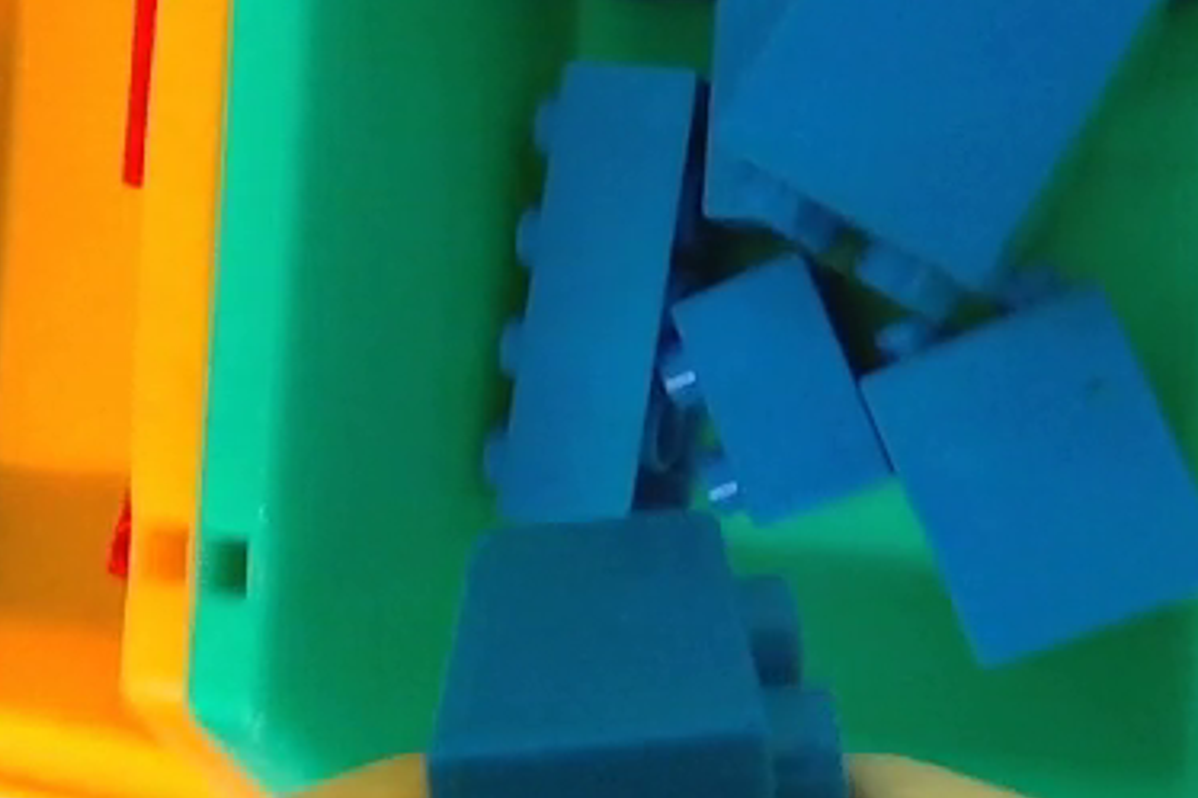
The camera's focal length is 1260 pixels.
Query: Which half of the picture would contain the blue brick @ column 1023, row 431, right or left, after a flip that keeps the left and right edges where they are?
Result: right
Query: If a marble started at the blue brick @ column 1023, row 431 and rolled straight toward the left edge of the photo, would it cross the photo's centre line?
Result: yes
